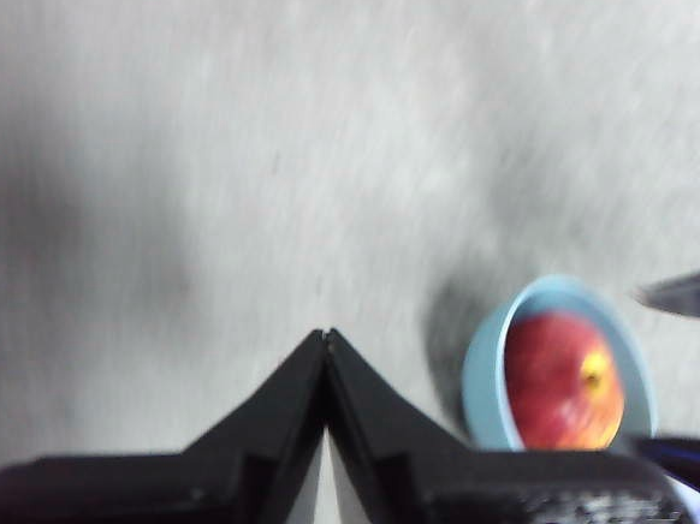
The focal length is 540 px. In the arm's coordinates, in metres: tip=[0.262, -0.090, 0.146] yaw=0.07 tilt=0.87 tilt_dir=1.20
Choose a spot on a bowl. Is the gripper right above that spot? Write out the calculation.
Bowl: pixel (486, 368)
Going straight down, the gripper lands at: (186, 404)
Error right in the image ~ 0.142 m
Error up in the image ~ 0.020 m
Image right, in the arm's axes = (cos(yaw), sin(yaw)) = (cos(0.07), sin(0.07)) = (0.998, 0.070)
Image up, in the arm's axes = (-sin(yaw), cos(yaw)) = (-0.070, 0.998)
Move = error right * image right + error up * image up = 0.142 * (0.998, 0.070) + 0.020 * (-0.070, 0.998) = (0.140, 0.030) m
Target = tip + move = (0.262, -0.090) + (0.140, 0.030) = (0.402, -0.060) m
Distance to move = sqrt(0.140**2 + 0.030**2) = 0.143 m
Lined up (within 0.02 m)? 0.143 >= 0.02, so no
